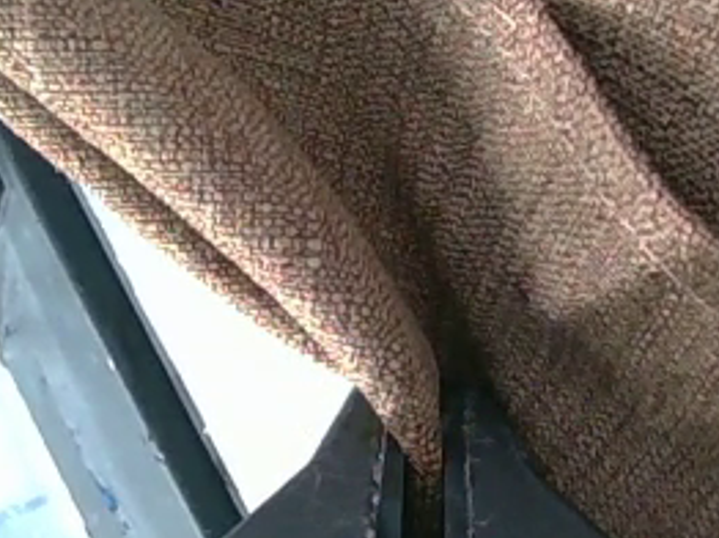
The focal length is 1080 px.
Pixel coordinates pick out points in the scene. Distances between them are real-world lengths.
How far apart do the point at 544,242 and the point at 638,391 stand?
0.062 feet

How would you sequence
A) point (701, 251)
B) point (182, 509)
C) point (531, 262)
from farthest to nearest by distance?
point (182, 509) → point (531, 262) → point (701, 251)

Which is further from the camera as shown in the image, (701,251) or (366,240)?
(366,240)

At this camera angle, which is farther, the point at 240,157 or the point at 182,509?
the point at 182,509

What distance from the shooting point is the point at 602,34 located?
0.338 feet

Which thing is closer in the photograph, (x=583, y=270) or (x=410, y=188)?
(x=583, y=270)

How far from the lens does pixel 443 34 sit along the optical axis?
12.1 centimetres

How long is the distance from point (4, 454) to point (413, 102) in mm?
398

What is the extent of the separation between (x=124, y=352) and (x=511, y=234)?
0.20 metres

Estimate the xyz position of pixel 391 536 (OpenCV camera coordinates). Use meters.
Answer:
(0.003, 0.024, 0.096)

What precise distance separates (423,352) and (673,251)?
0.03 meters

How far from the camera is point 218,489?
291 millimetres

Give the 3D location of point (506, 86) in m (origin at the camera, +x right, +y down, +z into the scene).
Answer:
(0.016, -0.020, 0.114)

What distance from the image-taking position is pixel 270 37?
5.26 inches

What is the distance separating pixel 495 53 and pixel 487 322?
0.03m

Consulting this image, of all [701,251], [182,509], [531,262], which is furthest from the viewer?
[182,509]

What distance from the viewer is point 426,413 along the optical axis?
11.9cm

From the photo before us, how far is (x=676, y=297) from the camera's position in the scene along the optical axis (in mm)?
104

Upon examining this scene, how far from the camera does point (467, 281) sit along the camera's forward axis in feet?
0.43

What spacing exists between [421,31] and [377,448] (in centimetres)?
4.8

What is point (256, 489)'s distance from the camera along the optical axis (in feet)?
0.81

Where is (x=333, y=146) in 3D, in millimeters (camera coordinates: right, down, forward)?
(-3, -15, 136)

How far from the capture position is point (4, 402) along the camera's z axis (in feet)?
1.42
